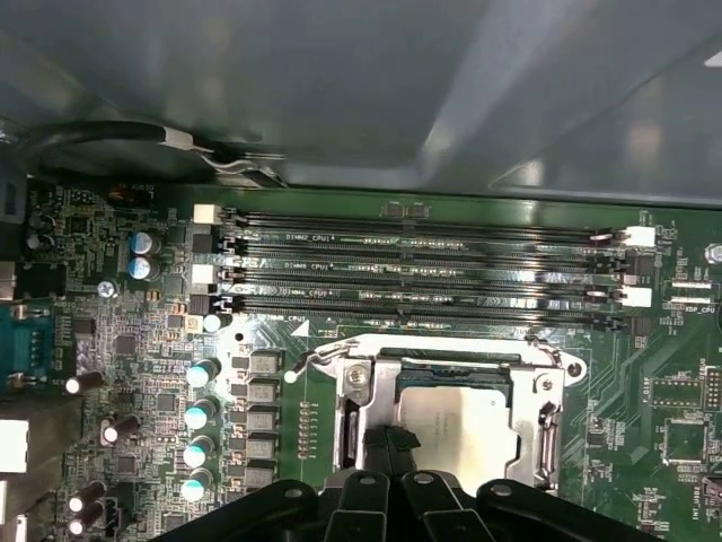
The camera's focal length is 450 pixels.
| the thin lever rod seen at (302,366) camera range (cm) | 16.7 |
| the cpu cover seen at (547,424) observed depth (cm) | 16.2 |
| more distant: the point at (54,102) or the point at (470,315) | point at (470,315) |
